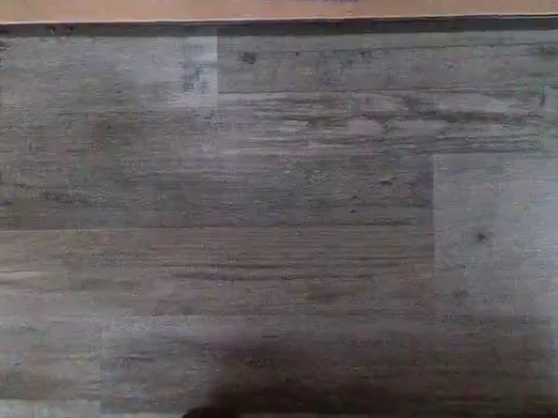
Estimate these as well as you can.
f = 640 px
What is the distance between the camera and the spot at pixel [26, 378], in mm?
763 mm.
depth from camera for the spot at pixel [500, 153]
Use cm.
73.0 cm.
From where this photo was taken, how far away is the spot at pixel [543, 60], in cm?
73.1 cm.
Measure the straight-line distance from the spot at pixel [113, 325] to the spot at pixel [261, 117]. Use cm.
29.8 cm.
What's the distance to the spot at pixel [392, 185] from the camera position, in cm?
73.8 cm.
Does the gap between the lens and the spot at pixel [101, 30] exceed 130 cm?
No.
